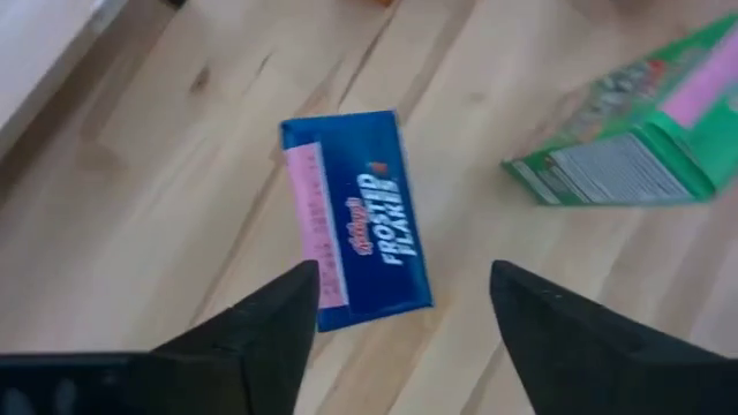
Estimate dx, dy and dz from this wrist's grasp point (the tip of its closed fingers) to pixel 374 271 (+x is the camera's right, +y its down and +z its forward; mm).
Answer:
(-9, 1, 15)

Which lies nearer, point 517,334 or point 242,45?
point 517,334

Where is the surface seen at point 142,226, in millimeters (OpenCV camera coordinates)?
(-145, 10, 234)

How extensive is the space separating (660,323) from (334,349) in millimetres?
235

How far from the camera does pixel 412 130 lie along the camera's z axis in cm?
25.0

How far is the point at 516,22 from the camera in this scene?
256 millimetres

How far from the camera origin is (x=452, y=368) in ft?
0.832

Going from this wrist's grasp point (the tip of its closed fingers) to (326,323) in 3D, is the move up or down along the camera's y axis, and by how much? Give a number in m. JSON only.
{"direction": "down", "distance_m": 0.018}

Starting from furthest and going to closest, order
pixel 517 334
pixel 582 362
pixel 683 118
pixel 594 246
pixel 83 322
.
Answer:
pixel 594 246
pixel 83 322
pixel 683 118
pixel 517 334
pixel 582 362

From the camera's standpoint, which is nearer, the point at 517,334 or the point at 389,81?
the point at 517,334

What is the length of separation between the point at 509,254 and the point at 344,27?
0.619 feet

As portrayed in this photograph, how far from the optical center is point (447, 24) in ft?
0.825

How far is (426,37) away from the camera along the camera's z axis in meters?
0.250

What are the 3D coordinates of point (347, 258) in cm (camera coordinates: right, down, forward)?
(-0.8, 1.6, 12.3)

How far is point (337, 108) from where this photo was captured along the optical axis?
24.5 cm

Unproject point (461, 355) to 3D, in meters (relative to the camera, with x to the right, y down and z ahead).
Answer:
(0.061, 0.099, 0.254)

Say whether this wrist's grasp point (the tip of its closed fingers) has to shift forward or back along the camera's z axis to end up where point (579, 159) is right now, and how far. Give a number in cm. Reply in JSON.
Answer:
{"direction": "forward", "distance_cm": 7.0}

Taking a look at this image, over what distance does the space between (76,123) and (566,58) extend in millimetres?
326

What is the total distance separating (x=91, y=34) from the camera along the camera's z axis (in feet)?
0.637

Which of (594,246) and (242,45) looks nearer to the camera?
(242,45)

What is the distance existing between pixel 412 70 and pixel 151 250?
0.205 m

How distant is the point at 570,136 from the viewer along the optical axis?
0.609ft

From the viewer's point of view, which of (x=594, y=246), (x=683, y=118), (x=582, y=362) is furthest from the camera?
(x=594, y=246)

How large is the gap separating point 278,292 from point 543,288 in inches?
2.35

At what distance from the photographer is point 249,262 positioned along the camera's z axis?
24.0 cm

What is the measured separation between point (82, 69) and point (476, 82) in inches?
9.92

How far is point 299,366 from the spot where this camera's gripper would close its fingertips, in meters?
0.039
